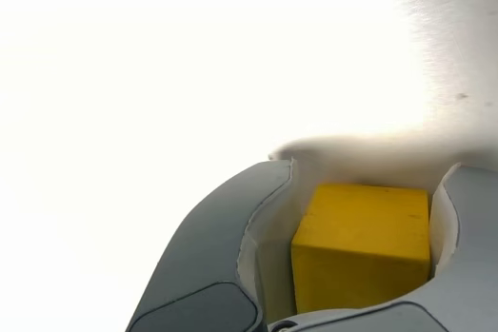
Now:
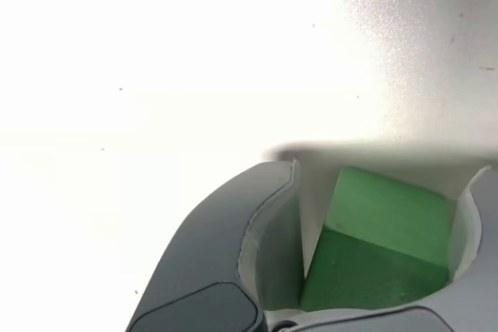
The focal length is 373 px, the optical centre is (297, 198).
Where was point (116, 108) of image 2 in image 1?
hidden
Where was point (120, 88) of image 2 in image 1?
hidden
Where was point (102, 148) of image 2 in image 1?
hidden
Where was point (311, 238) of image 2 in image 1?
out of view
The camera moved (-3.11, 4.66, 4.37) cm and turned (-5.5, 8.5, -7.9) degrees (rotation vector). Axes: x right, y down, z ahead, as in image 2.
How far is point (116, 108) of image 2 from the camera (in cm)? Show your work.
Match in image 1: hidden, so can't triangulate
Depth ≈ 15.1 cm
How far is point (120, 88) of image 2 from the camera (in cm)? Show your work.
Match in image 1: hidden, so can't triangulate
Depth ≈ 14.6 cm
